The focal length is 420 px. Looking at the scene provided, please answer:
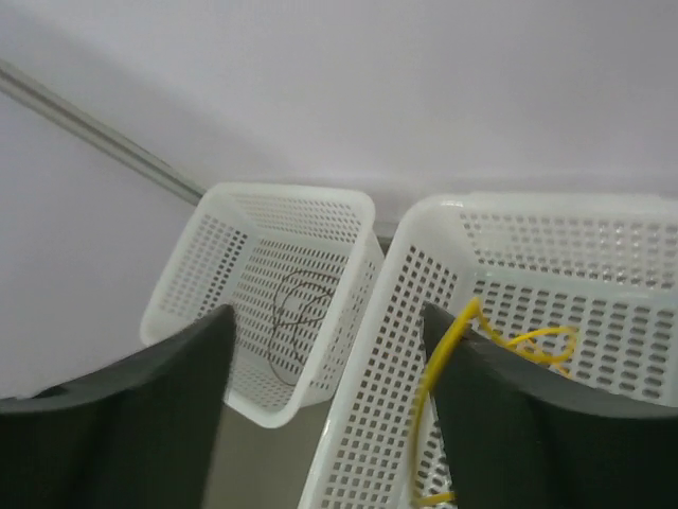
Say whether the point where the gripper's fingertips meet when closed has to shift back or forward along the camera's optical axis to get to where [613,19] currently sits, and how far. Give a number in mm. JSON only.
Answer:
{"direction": "forward", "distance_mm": 54}

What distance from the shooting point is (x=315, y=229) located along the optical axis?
57.9cm

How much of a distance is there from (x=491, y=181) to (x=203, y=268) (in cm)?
46.0

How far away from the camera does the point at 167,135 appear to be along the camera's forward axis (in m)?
0.565

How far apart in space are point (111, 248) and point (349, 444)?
51.9cm

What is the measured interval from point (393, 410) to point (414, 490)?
3.10 inches

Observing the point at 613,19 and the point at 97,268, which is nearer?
the point at 613,19

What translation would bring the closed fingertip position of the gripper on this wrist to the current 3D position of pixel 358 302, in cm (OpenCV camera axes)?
(2.5, 2.8, 29.7)

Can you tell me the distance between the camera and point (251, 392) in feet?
1.550

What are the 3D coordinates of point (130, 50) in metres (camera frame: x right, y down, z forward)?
(-0.197, -0.197, 0.389)

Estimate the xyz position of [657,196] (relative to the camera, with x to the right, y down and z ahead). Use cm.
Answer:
(22.2, -4.3, 28.6)

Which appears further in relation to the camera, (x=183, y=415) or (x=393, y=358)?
(x=393, y=358)

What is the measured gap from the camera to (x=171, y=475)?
0.078 meters

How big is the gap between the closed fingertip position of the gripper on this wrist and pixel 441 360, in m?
0.054

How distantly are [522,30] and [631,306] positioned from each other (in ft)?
0.842

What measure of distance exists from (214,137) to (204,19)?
21.3 centimetres

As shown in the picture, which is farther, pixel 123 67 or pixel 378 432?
pixel 123 67

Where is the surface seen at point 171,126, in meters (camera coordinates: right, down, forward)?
(-0.217, -0.169, 0.532)

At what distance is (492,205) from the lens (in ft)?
1.185

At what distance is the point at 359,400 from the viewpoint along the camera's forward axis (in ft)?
1.219

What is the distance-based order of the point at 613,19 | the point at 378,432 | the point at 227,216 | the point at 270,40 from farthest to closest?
the point at 227,216
the point at 378,432
the point at 270,40
the point at 613,19

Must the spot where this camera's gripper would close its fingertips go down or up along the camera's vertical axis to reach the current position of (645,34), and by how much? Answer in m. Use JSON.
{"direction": "up", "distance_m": 0.131}

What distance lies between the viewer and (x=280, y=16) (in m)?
0.281

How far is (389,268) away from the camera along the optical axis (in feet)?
1.280

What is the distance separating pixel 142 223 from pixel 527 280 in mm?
602

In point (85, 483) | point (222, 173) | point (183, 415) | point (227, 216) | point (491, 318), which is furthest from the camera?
point (227, 216)

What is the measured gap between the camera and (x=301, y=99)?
1.205 feet
